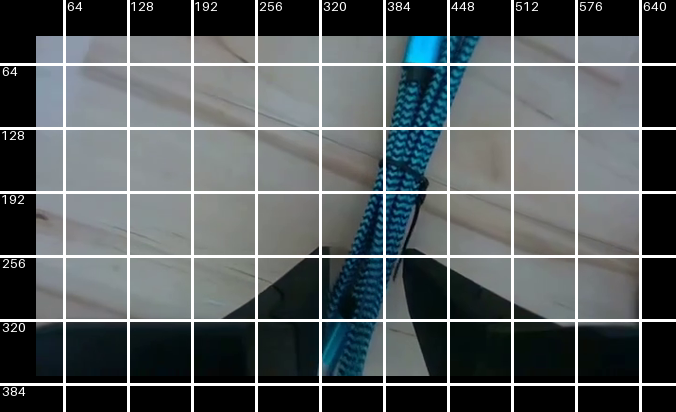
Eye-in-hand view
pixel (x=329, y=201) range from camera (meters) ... 0.11
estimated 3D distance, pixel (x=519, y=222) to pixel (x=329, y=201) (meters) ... 0.07
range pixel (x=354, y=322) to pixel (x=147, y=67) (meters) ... 0.11
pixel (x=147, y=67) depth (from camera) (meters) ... 0.10
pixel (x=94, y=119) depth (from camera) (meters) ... 0.10
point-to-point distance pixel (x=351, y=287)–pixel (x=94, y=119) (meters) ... 0.10
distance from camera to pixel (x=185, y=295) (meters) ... 0.11
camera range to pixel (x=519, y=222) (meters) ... 0.11
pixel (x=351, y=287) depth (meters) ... 0.10
